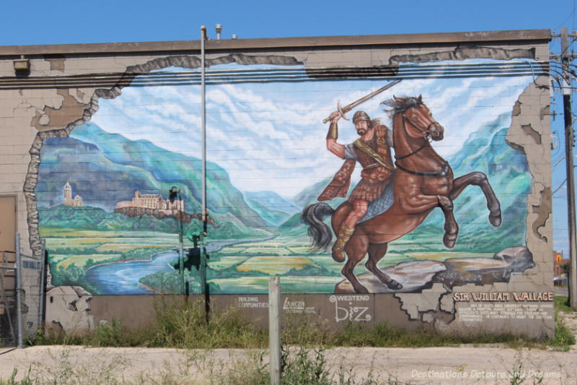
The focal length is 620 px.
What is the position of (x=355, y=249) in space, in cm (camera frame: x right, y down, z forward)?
(148, 126, 1370)

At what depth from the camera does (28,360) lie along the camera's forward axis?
37.8 ft

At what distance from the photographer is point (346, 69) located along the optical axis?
14023mm

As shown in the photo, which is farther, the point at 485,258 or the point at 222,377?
the point at 485,258

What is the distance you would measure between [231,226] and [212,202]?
684 millimetres

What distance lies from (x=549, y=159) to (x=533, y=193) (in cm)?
82

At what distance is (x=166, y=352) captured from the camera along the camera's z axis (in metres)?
12.3

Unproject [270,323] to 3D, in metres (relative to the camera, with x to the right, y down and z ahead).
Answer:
(-0.21, 1.53, 7.23)

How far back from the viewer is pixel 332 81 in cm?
1407

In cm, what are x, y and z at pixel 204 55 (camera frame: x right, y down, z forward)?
(-193, -313, 1420)

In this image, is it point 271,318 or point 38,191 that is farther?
point 38,191

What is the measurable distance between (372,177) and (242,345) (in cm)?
500

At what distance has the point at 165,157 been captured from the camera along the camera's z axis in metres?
14.1

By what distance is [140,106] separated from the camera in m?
14.3

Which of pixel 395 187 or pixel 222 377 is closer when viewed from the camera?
pixel 222 377

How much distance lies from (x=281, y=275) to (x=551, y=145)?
21.9 feet

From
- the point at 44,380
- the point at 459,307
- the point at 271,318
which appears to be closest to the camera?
the point at 271,318

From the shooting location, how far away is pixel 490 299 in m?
13.5

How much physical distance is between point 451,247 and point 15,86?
1061 cm

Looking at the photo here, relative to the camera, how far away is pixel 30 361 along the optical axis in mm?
11180

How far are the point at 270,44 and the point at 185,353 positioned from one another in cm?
734

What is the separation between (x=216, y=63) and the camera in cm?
1421

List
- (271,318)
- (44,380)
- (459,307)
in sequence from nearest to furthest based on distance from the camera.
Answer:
(271,318), (44,380), (459,307)
